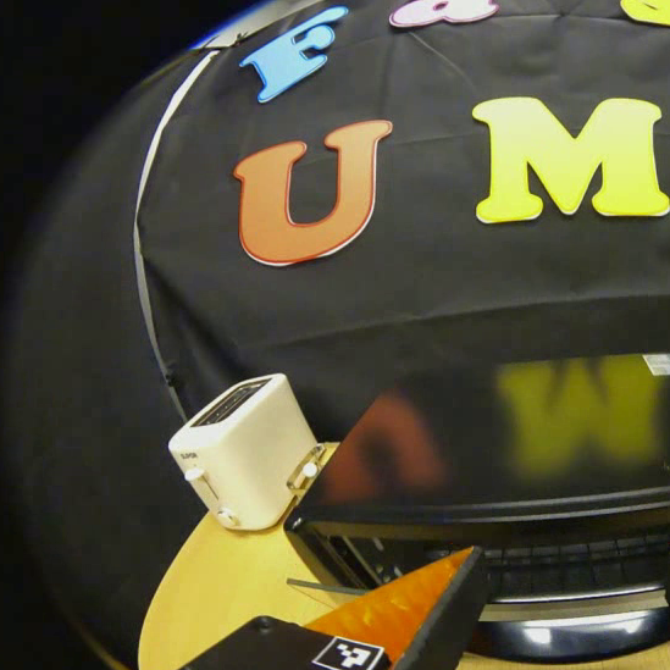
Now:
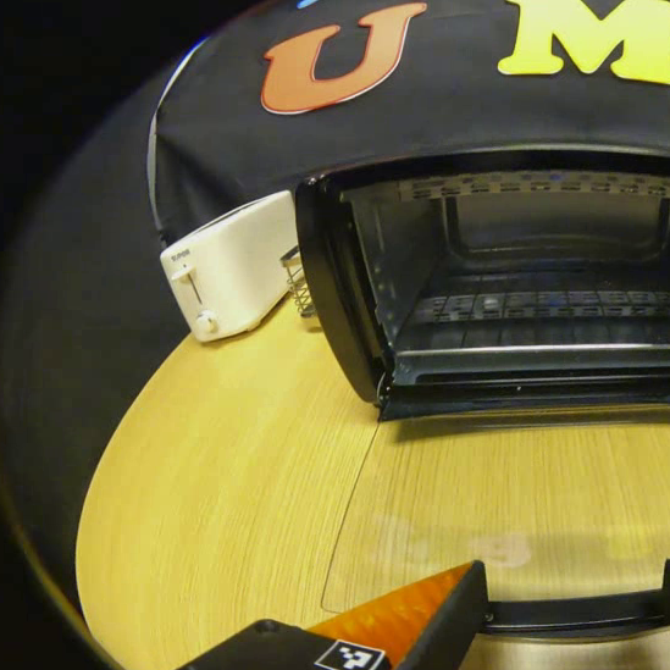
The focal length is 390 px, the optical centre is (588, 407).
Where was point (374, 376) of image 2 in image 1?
hidden
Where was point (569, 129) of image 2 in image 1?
[557, 289]
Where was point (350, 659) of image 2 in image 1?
on the gripper
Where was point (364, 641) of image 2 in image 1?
on the gripper
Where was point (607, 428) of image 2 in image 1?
out of view
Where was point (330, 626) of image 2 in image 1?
on the gripper
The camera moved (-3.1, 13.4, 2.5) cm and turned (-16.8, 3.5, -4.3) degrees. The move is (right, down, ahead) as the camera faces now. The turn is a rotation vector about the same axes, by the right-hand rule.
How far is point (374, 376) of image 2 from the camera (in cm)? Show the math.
In image 1: hidden, so can't triangulate
Depth by eye ≈ 23.1 cm
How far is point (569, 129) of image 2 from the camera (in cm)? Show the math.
In image 1: (557, 289)
Lens distortion: too large to triangulate
Depth by eye ≈ 49.2 cm
